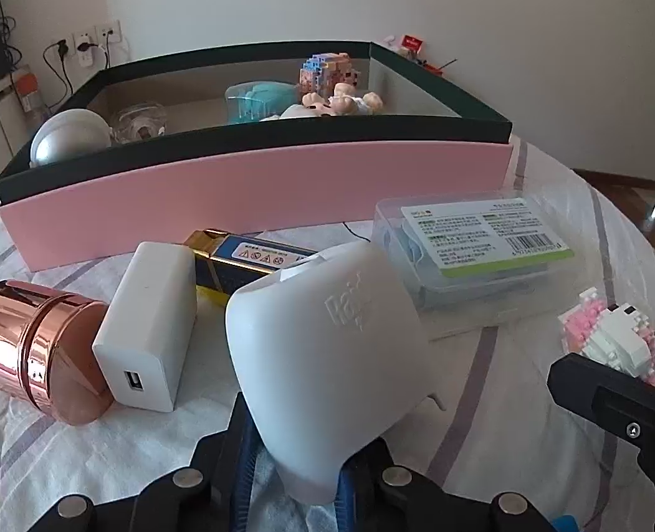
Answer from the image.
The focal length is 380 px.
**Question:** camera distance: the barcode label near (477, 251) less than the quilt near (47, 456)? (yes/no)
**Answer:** No

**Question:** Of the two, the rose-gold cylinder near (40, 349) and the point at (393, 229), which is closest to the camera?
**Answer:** The rose-gold cylinder near (40, 349)

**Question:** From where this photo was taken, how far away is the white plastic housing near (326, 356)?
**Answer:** 0.081m

